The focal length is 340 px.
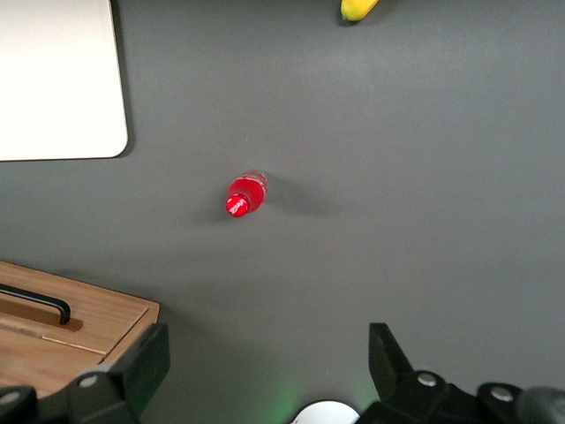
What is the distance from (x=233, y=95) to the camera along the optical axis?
1.803ft

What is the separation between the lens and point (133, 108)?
551mm

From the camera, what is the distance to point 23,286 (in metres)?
0.550

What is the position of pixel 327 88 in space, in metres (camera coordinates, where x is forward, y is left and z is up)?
(0.549, -0.067, 0.200)

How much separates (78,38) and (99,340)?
46.2 cm

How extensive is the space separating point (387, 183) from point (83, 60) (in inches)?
20.93

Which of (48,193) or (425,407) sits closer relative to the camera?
(425,407)

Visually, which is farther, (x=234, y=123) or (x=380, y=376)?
(x=234, y=123)

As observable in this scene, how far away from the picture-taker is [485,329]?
2.121 ft

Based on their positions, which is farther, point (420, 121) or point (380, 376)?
point (420, 121)

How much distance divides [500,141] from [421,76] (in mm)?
177

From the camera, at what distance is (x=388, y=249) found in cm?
60.9

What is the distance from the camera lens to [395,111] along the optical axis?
55.8 centimetres

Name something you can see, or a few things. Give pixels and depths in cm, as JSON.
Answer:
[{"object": "bottle", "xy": [244, 195], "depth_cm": 46.1}, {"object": "tray", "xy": [53, 79], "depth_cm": 53.9}]

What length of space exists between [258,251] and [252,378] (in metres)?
0.263

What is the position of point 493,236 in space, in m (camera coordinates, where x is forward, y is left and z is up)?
(0.607, -0.371, -0.043)

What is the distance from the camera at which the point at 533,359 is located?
662 millimetres

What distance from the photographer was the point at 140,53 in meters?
0.534
